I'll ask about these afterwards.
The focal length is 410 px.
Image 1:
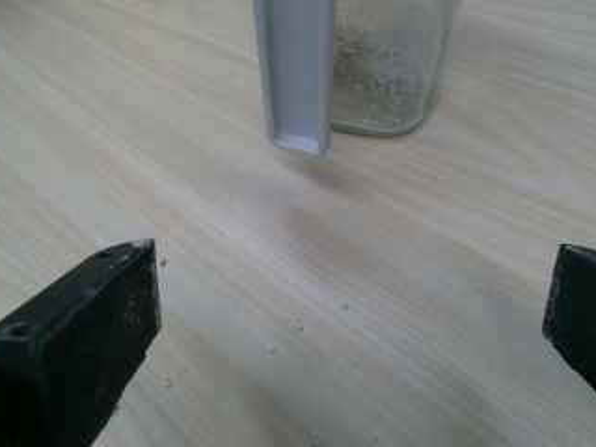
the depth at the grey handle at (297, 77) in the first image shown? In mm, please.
124 millimeters

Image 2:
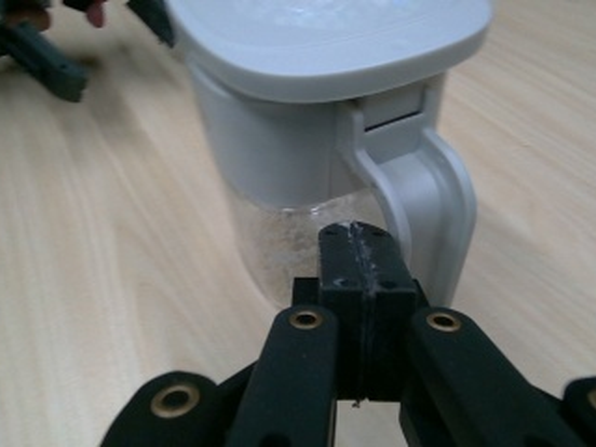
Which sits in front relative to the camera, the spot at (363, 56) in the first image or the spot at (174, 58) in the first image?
the spot at (363, 56) in the first image

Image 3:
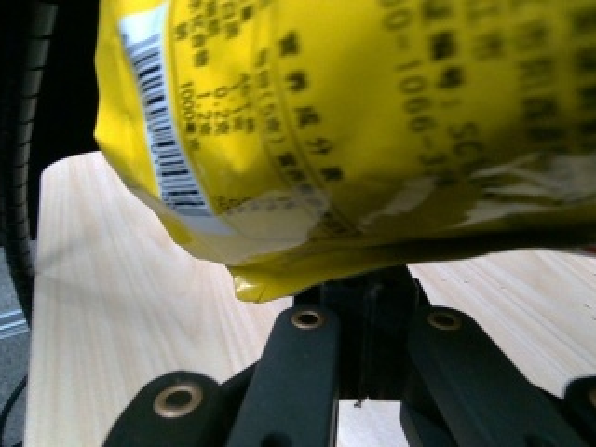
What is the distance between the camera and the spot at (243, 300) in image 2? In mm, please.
178 millimeters

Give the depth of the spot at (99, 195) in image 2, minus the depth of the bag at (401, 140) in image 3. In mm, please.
174 millimeters

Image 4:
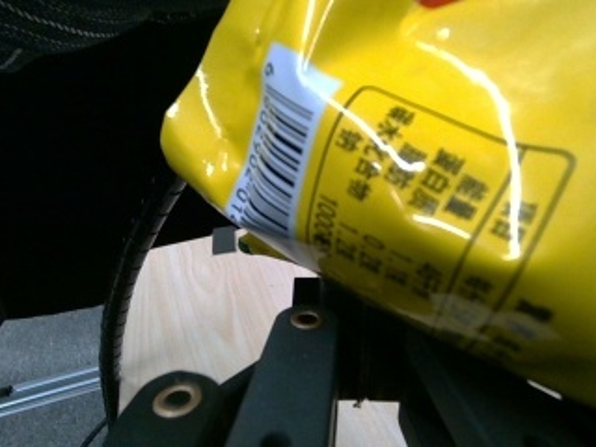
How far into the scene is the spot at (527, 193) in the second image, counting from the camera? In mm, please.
208 millimeters

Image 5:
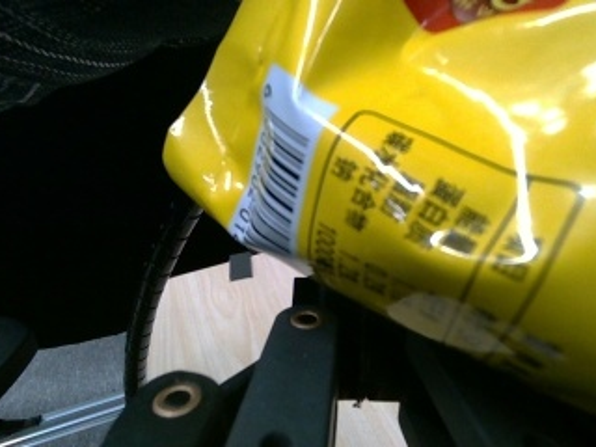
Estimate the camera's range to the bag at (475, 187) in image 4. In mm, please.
49 millimeters

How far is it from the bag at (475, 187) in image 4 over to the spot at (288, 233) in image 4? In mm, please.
30 millimeters

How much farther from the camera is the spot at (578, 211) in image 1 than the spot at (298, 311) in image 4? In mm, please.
70 millimeters

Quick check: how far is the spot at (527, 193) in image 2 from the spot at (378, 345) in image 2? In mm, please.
174 millimeters

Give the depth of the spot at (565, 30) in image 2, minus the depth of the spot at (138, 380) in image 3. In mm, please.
148 millimeters

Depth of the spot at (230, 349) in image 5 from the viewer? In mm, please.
298 millimeters

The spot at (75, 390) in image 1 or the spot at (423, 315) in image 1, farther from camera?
the spot at (423, 315) in image 1

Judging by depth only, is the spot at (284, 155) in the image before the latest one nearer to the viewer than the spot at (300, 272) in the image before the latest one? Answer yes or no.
yes

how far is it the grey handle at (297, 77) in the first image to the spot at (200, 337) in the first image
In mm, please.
86 millimeters

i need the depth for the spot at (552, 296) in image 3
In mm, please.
203 millimeters

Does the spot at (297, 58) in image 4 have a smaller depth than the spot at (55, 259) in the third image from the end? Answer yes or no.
yes

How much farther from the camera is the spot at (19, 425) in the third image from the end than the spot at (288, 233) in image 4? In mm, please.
758 millimeters

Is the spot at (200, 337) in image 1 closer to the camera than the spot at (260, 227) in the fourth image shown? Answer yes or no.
no

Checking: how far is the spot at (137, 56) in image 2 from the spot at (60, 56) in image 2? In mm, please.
121 millimeters

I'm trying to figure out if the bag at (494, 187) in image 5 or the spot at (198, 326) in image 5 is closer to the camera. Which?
the bag at (494, 187) in image 5

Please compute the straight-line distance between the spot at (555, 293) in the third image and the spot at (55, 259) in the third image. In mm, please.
274 millimeters

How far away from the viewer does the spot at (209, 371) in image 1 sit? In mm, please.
123 millimeters

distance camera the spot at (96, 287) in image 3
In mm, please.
216 millimeters

